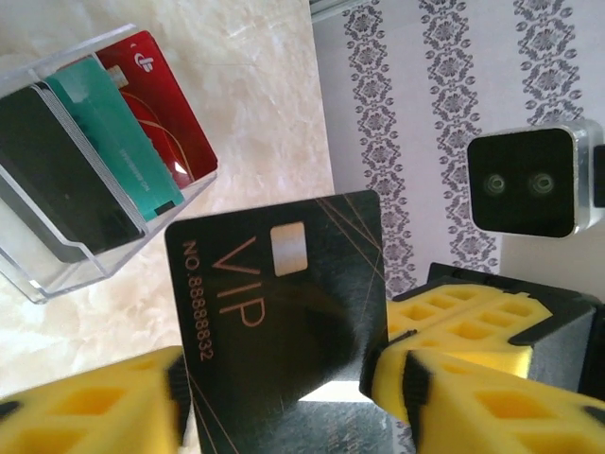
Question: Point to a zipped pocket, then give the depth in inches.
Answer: No zipped pocket visible

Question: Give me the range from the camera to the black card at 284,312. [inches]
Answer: Approx. 3.4 inches

